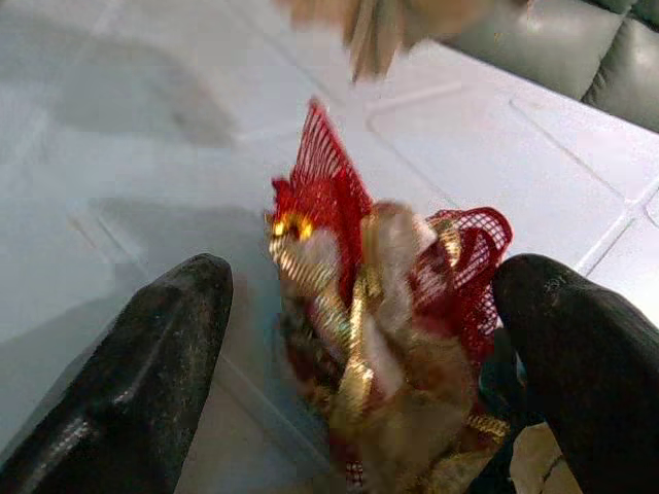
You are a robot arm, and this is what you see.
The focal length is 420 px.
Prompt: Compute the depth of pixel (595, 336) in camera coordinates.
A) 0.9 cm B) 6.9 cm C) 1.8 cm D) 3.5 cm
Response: B)

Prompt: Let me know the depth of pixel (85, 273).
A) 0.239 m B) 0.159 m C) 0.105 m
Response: C)

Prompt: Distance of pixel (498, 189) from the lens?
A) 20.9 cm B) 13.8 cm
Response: A)

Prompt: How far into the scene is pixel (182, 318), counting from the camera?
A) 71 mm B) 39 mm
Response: A)

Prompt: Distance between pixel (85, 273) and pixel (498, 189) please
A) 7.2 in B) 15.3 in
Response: A)

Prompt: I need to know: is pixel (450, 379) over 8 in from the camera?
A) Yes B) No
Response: B)

